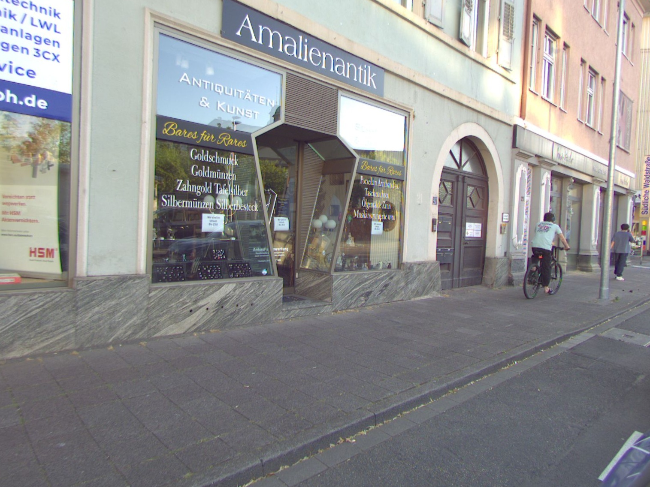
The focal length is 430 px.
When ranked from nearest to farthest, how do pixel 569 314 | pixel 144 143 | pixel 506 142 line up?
pixel 144 143 < pixel 569 314 < pixel 506 142

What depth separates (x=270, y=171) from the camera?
1192cm

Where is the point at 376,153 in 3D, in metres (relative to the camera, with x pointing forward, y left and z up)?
(8.13, -0.98, 1.66)

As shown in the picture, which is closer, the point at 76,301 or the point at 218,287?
the point at 76,301

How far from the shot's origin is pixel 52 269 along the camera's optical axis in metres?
4.57

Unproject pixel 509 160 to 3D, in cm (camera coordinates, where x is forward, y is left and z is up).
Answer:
(1045, -441, 194)

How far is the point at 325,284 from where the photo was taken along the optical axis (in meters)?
6.55

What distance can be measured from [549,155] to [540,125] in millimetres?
851

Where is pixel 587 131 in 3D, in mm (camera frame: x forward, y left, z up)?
(14348, -8578, 3533)

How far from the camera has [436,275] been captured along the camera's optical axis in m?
8.39

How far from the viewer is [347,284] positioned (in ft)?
21.7

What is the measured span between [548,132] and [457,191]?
4.42 metres

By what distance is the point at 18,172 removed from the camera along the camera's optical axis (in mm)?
4054

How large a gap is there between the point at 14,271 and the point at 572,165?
47.8 ft

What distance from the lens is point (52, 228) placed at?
4.07 m

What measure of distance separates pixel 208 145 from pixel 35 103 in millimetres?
1705

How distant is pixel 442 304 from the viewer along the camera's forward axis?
24.5 ft

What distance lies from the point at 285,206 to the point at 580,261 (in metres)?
13.0

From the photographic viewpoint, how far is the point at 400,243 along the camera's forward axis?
7.84 meters

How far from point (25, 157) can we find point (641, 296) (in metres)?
11.1

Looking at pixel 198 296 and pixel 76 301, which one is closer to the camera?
pixel 76 301

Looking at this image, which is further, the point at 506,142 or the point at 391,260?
the point at 506,142

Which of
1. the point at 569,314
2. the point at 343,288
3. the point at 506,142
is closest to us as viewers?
the point at 343,288
